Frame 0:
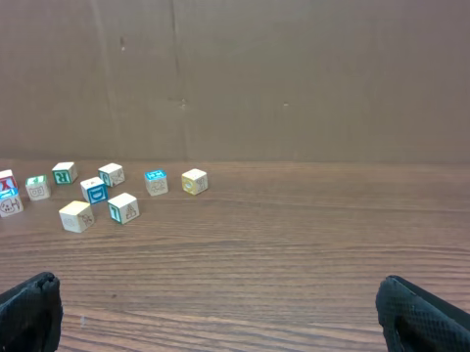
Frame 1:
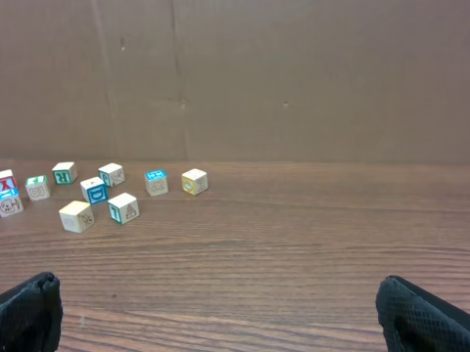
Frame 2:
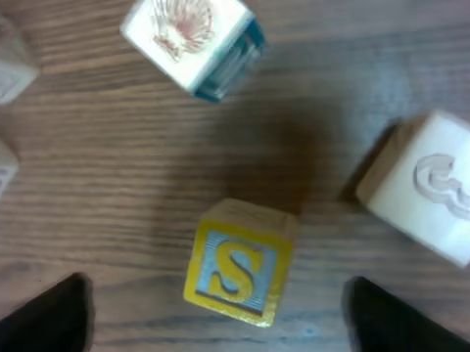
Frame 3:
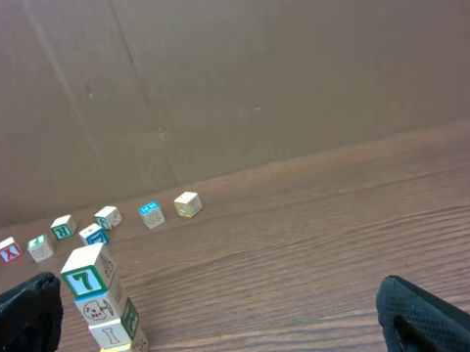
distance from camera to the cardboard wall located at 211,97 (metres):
0.588
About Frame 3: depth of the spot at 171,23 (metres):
0.535
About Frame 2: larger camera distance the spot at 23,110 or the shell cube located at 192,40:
spot at 23,110
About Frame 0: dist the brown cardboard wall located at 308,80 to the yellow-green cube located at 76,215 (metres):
0.436
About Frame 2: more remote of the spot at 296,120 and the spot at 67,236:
spot at 67,236
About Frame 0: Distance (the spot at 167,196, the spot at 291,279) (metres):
0.258
